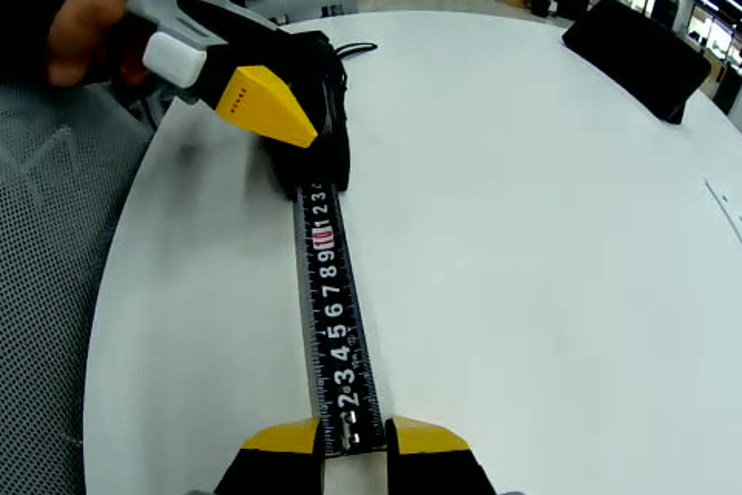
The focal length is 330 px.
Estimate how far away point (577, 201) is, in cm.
18.1
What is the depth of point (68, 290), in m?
0.169
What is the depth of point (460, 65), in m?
0.287
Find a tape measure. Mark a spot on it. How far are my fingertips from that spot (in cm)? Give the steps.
Where the fingertips would meet: pixel (355, 415), depth ≈ 12.5 cm
Tape measure: pixel (344, 395), depth ≈ 11.8 cm
Forward = object depth - fingertip depth = 11.8 - 12.5 = -0.7 cm
Right of the fingertips ≈ -0.5 cm
Down from the fingertips ≈ -1.2 cm
Total distance = √(forward² + right² + down²) = √((-0.7)² + (-0.5)² + (-1.2)²) = 1.5 cm
